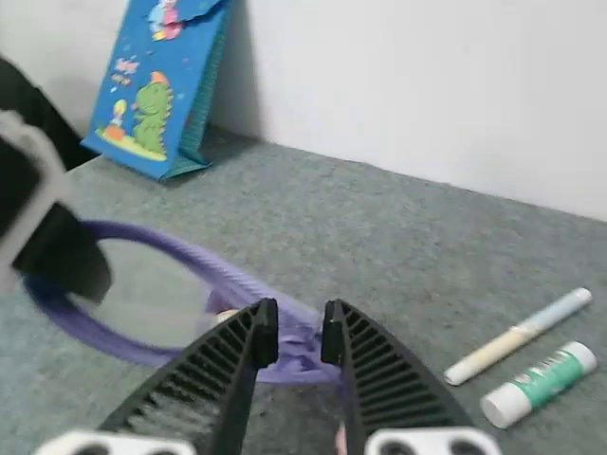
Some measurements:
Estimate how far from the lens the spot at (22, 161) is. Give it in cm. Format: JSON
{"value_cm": 12.5}
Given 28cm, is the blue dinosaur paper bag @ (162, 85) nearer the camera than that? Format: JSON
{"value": false}
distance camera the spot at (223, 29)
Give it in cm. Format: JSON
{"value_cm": 53.6}
